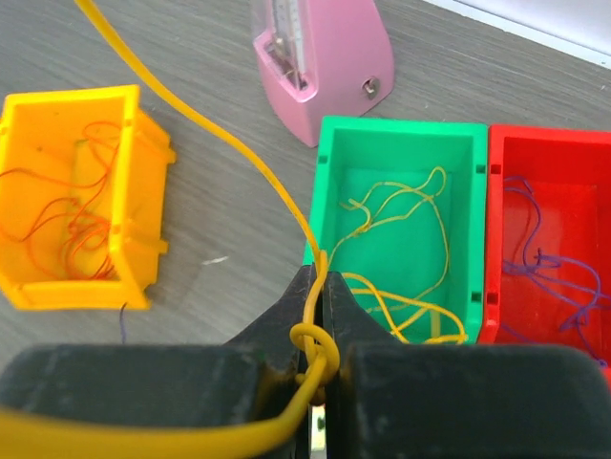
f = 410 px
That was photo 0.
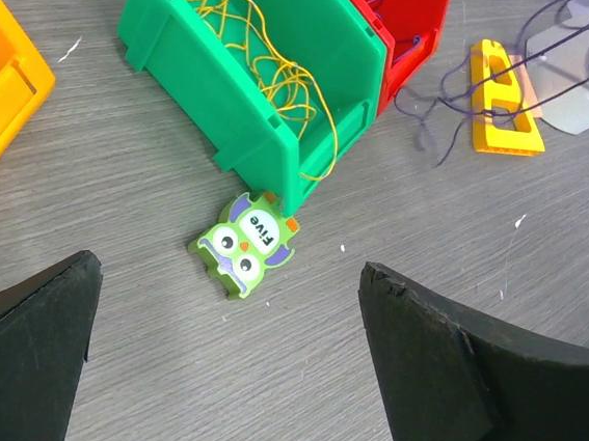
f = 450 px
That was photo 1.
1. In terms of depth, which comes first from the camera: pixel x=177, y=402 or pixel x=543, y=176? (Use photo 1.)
Pixel x=177, y=402
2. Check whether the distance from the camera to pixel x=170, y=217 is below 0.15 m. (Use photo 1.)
No
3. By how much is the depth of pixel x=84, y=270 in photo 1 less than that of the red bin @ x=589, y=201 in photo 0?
0.208 m
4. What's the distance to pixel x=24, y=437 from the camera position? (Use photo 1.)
Roughly 0.090 m
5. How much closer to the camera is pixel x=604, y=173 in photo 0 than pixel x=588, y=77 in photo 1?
0.195 m
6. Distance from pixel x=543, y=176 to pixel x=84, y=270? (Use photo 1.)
Roughly 0.532 m
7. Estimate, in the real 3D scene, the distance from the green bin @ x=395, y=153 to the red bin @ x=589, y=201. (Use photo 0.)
Roughly 0.171 m
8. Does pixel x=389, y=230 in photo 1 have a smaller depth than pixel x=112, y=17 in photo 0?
Yes
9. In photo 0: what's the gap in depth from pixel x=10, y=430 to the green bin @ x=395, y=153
Roughly 0.301 m
